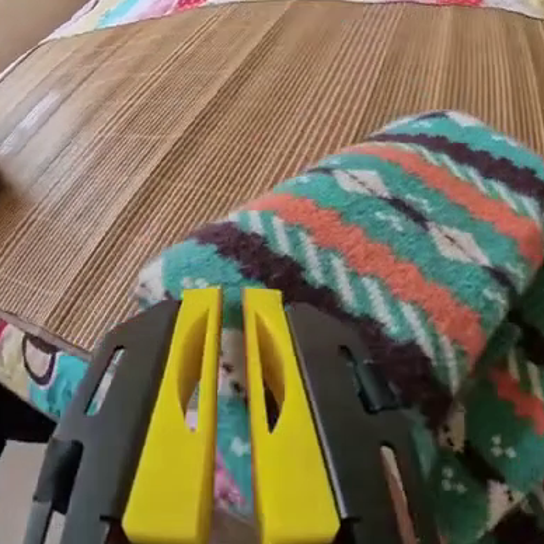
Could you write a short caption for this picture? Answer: A gripper reaches toward a patterned knit fabric lying on a brown slatted mat.
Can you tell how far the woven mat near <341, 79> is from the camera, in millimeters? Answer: Depth: 550 mm.
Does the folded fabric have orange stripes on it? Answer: Yes, the fabric has orange stripes among its other bands of color.
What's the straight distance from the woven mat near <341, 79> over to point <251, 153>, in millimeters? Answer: It's about 200 mm.
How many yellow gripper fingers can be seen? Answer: There are two yellow gripper fingers.
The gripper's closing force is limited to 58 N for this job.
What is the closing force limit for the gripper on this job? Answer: The closing force limit is 58 N.
